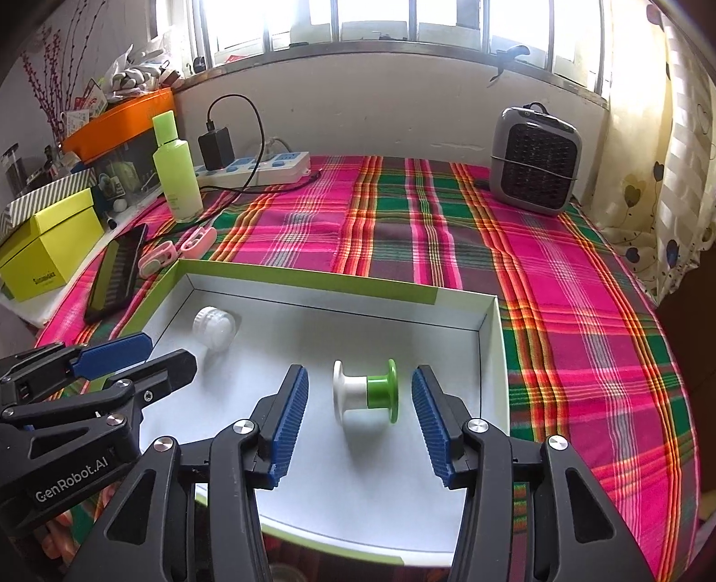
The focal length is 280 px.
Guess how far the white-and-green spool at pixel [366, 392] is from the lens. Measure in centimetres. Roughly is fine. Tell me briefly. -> The white-and-green spool at pixel [366, 392] is at a depth of 13 centimetres.
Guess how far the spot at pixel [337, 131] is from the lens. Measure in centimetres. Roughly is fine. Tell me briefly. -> The spot at pixel [337, 131] is at a depth of 49 centimetres.
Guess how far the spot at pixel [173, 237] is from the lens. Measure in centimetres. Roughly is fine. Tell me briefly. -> The spot at pixel [173, 237] is at a depth of 29 centimetres.
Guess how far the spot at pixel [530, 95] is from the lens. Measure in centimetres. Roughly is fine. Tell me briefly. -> The spot at pixel [530, 95] is at a depth of 37 centimetres.
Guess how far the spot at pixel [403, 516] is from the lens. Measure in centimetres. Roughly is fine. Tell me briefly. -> The spot at pixel [403, 516] is at a depth of 10 centimetres.
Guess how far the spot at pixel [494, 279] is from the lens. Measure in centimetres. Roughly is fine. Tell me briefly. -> The spot at pixel [494, 279] is at a depth of 22 centimetres.
